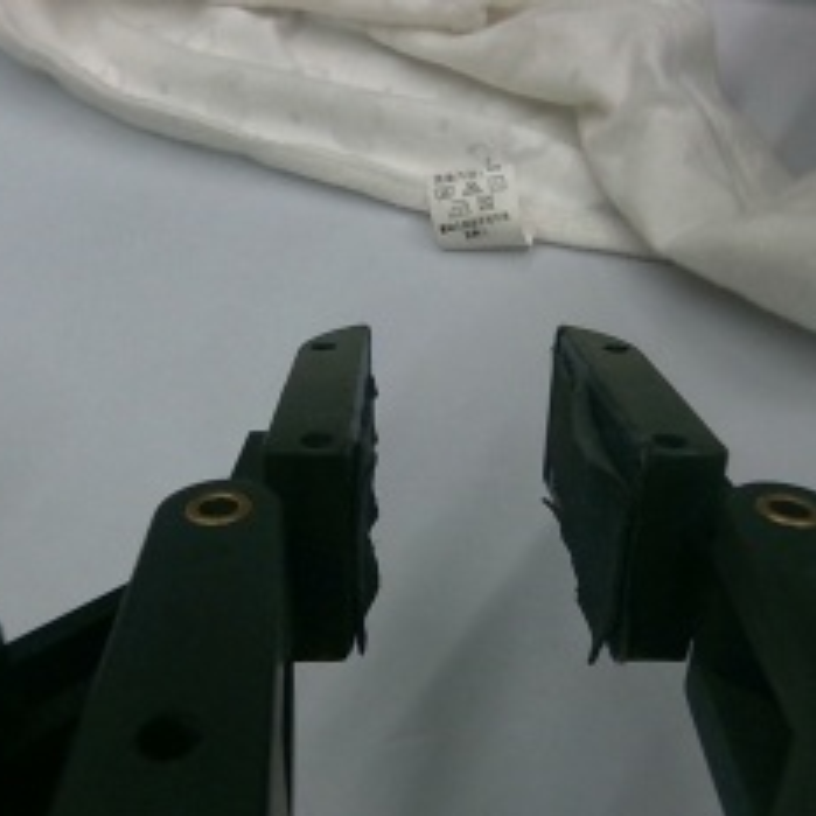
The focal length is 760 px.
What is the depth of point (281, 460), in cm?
7.8
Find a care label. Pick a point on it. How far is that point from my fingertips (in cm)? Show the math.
Where the fingertips would meet: pixel (443, 387), depth ≈ 10.8 cm
Care label: pixel (474, 204), depth ≈ 17.7 cm
Ahead = object depth − fingertip depth = 17.7 − 10.8 = 6.9 cm
Right of the fingertips ≈ 1.0 cm
Down from the fingertips ≈ -4.6 cm
Distance = √(ahead² + right² + down²) = √(6.9² + 1.0² + (-4.6)²) = 8.4 cm
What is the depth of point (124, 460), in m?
0.16
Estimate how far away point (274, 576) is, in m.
0.07
